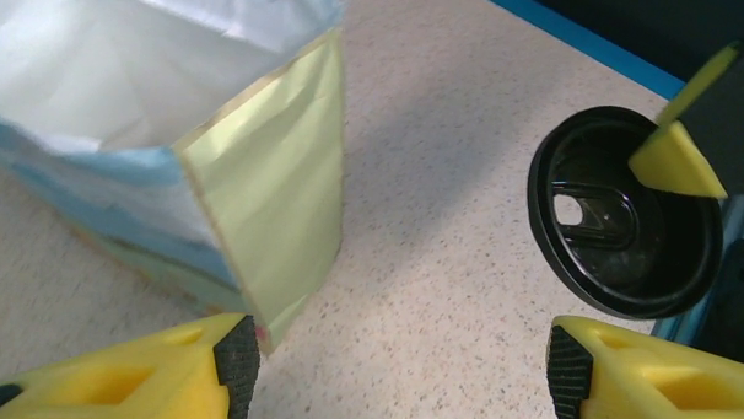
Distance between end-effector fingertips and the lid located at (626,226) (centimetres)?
about 15.6 centimetres
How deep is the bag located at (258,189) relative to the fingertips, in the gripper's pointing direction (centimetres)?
about 12.4 centimetres
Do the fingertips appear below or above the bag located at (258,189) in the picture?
below
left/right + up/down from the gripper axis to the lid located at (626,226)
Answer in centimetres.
right 10.1 centimetres, down 4.8 centimetres
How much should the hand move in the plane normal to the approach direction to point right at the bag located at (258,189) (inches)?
left 2.6 inches, down 1.5 inches
